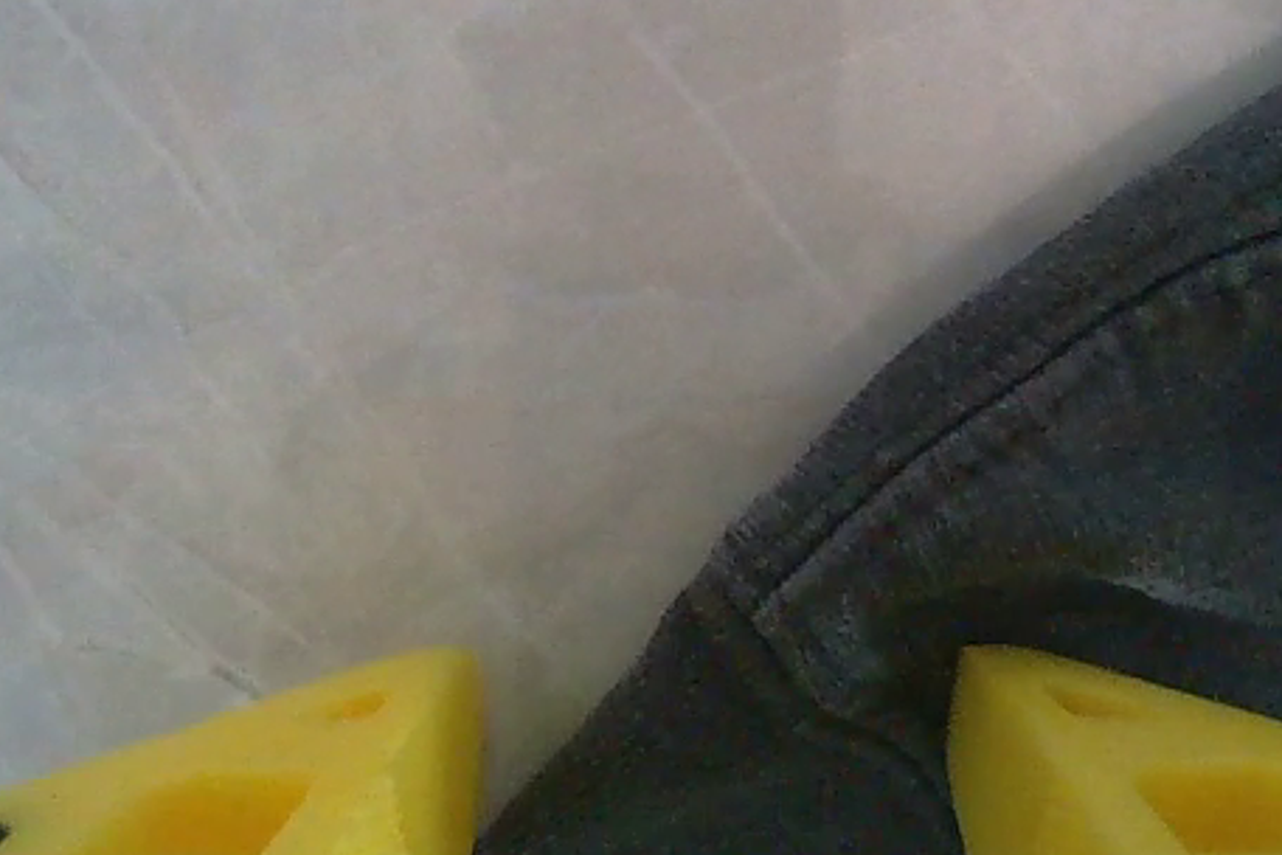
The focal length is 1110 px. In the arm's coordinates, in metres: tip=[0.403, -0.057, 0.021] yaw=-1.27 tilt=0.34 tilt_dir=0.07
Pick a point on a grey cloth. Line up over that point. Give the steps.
Grey cloth: pixel (1272, 445)
Where the gripper would land: (718, 705)
Gap right in the image: about 0.045 m
Gap up in the image: about 0.023 m
Image right, in the arm's axes = (cos(yaw), sin(yaw)) = (cos(-1.27), sin(-1.27)) = (0.296, -0.955)
Image up, in the arm's axes = (-sin(yaw), cos(yaw)) = (0.955, 0.296)
Move = gap right * image right + gap up * image up = 0.045 * (0.296, -0.955) + 0.023 * (0.955, 0.296) = (0.035, -0.036) m
New position = tip + move = (0.403, -0.057) + (0.035, -0.036) = (0.438, -0.093) m
Distance to move = sqrt(0.035^2 + (-0.036)^2) = 0.050 m
Lined up before the move (within 0.02 m)? 0.050 >= 0.02, so no
